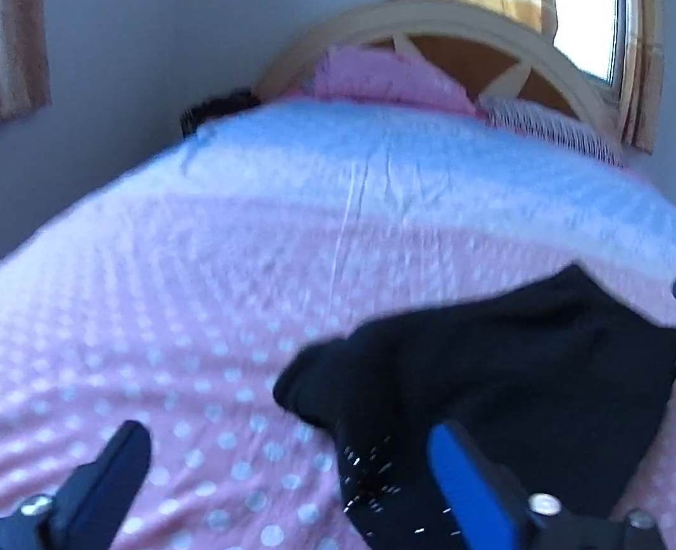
From the look of it, the headboard seen at (464, 40) is 59.7 in from the camera.
The camera's distance to the pink dotted bedspread seen at (173, 344) is greater than its distance to pixel (123, 460) by 6.9 in.
Looking through the camera, pixel (52, 160) is about 39.6 in away.
Between pixel (11, 486) and pixel (87, 419), the one that comes first in depth is pixel (11, 486).
